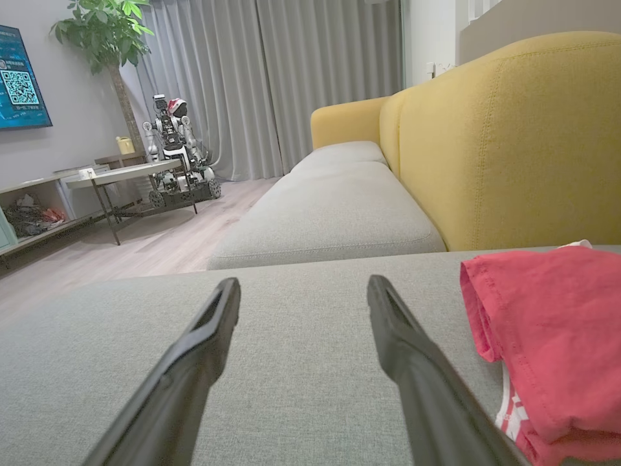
How far is pixel (x=526, y=184) located from the potted tree near (x=107, y=32), in centimetres?
around 364 cm
How far is pixel (x=41, y=251) located from pixel (x=529, y=76), in centimetres?
around 294 cm
How far is pixel (x=345, y=129) located from pixel (x=106, y=413), in centimetres?
around 282 cm
